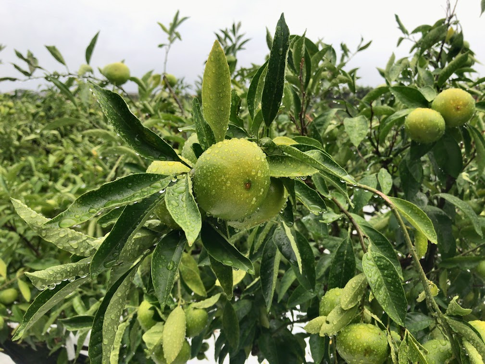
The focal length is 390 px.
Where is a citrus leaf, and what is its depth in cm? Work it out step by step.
Position in the image: (110, 197)
Endpoints: (45, 223), (170, 177)
Size in the image = √((170 − 45)² + (223 − 177)²) = 133 px
Physical size ≈ 9.4 cm
Depth = focal length × physical size / size in the image = 390 × 9.4 / 133 = 27.6 cm
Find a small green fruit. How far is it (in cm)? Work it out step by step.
Position in the image: (424, 125)
Endpoints: (404, 121), (444, 129)
Size in the image = √((444 − 404)² + (129 − 121)²) = 41 px
Physical size ≈ 5.7 cm
Depth = focal length × physical size / size in the image = 390 × 5.7 / 41 = 54.2 cm
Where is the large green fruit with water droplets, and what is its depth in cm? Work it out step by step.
Position in the image: (231, 179)
Endpoints: (213, 215), (251, 142)
Size in the image = √((251 − 213)² + (215 − 142)²) = 82 px
Physical size ≈ 6.1 cm
Depth = focal length × physical size / size in the image = 390 × 6.1 / 82 = 29.0 cm
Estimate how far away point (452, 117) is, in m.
0.564
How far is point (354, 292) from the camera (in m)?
0.364
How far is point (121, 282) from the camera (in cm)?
32.1
